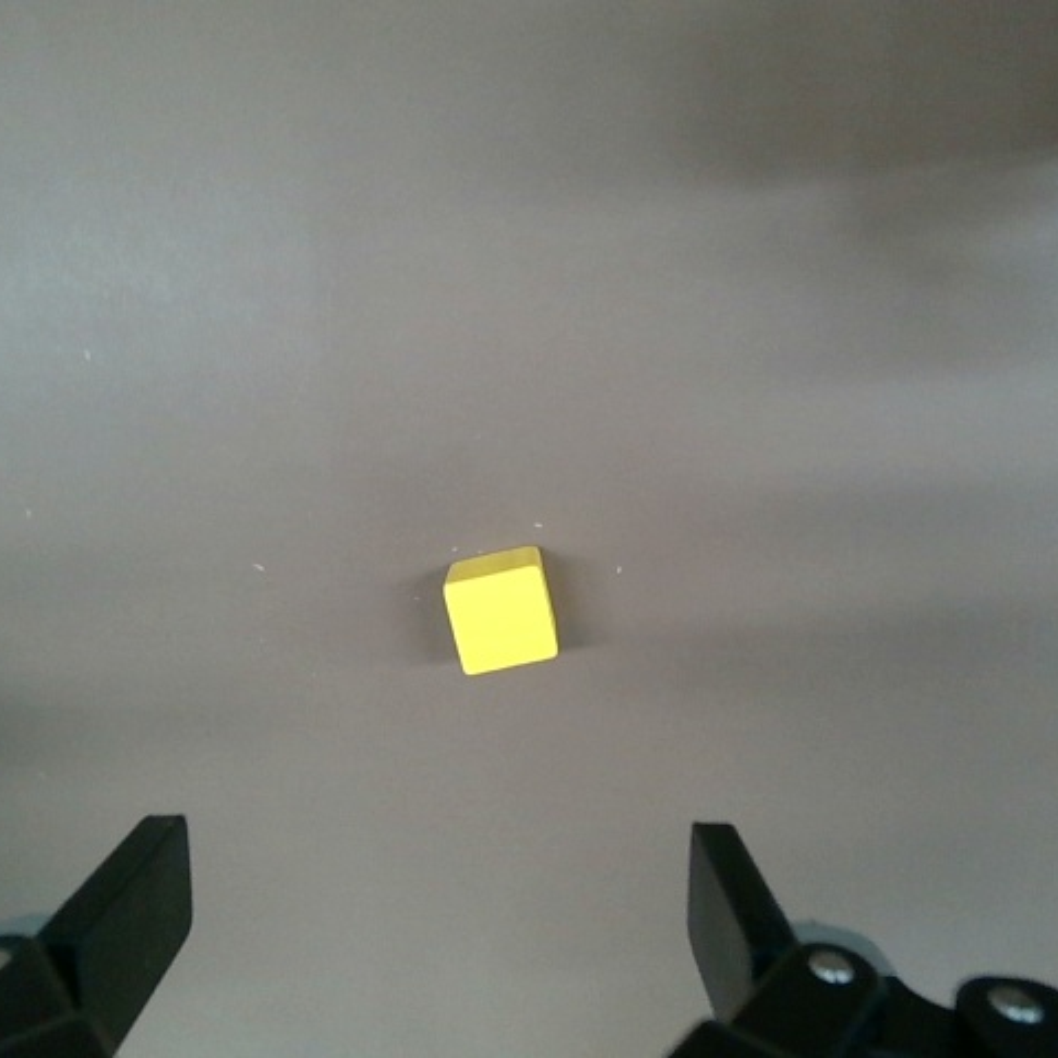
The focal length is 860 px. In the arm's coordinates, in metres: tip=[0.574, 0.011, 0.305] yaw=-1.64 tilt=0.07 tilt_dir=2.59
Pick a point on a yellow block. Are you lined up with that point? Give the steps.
Yellow block: pixel (494, 594)
Spot straight below the gripper: (496, 542)
Error right in the picture ≈ 0.001 m
Error up in the picture ≈ -0.016 m
Picture right, in the arm's axes = (cos(yaw), sin(yaw)) = (cos(-1.64), sin(-1.64)) = (-0.069, -0.998)
Picture up, in the arm's axes = (-sin(yaw), cos(yaw)) = (0.998, -0.069)
Move = error right × picture right + error up × picture up = 0.001 × (-0.069, -0.998) + (-0.016) × (0.998, -0.069) = (-0.016, 0.000) m
Target = tip + move = (0.574, 0.011) + (-0.016, 0.000) = (0.558, 0.011) m
Length of the move = √((-0.016)² + 0.000²) = 0.016 m
Lined up (within 0.02 m)? 0.016 < 0.02, so yes
